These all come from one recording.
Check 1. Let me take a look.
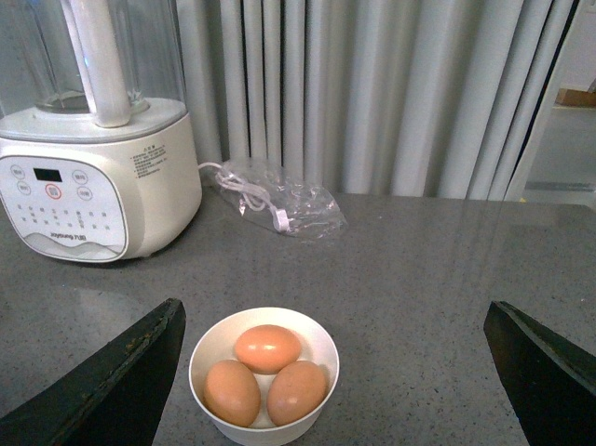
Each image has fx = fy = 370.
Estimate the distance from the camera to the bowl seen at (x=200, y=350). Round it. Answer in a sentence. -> The depth at the bowl seen at (x=200, y=350) is 30 cm.
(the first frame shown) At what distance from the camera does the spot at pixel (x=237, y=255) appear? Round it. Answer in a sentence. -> Measured from the camera, the spot at pixel (x=237, y=255) is 50 cm away.
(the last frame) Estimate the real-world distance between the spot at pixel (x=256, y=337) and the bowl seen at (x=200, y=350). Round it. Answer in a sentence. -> The Euclidean distance from the spot at pixel (x=256, y=337) to the bowl seen at (x=200, y=350) measures 5 cm.
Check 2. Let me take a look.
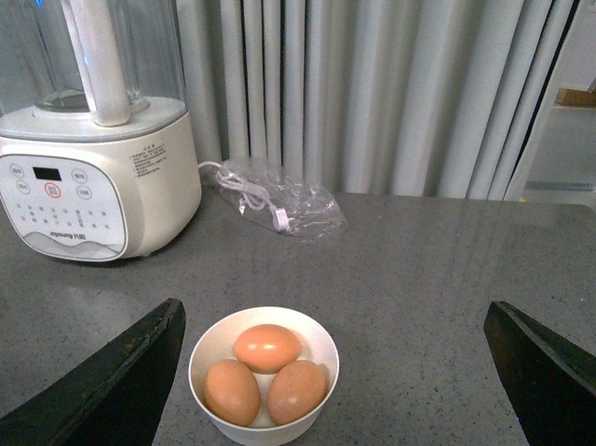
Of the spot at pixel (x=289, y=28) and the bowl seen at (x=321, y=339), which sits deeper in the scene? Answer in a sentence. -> Seen from the camera, of the spot at pixel (x=289, y=28) and the bowl seen at (x=321, y=339) the further one is the spot at pixel (x=289, y=28).
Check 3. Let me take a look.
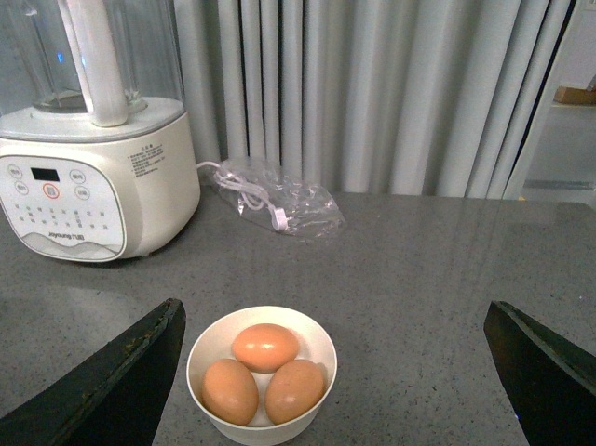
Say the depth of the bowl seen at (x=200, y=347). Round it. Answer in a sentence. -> The bowl seen at (x=200, y=347) lies at roughly 31 cm from the camera.
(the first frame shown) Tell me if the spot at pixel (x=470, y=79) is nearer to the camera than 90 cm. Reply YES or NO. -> YES
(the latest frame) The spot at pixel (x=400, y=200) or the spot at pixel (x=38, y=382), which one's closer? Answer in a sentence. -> For the spot at pixel (x=38, y=382) versus the spot at pixel (x=400, y=200), closer to the camera is the spot at pixel (x=38, y=382).
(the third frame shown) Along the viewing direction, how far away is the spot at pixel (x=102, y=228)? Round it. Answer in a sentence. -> The spot at pixel (x=102, y=228) has a depth from the camera of 42 cm.
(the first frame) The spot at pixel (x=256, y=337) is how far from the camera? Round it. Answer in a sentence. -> From where the picture was taken, the spot at pixel (x=256, y=337) is about 32 cm away.
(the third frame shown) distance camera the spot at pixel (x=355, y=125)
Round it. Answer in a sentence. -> Seen from the camera, the spot at pixel (x=355, y=125) lies at a depth of 62 cm.
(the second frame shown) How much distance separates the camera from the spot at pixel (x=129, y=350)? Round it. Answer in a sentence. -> The depth of the spot at pixel (x=129, y=350) is 8 cm.
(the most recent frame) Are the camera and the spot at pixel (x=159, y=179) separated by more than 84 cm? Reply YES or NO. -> NO
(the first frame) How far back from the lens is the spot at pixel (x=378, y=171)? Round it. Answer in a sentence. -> The depth of the spot at pixel (x=378, y=171) is 68 cm.
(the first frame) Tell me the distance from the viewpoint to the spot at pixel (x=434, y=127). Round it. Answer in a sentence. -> The spot at pixel (x=434, y=127) sits 62 cm from the camera.
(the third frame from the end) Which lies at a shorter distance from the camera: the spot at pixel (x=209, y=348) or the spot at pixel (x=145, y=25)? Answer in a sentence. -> Looking at the spot at pixel (x=209, y=348) and the spot at pixel (x=145, y=25), the camera sits closer to the spot at pixel (x=209, y=348).
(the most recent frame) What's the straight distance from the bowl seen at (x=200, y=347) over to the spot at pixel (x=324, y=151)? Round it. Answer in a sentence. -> The bowl seen at (x=200, y=347) and the spot at pixel (x=324, y=151) are 44 cm apart.
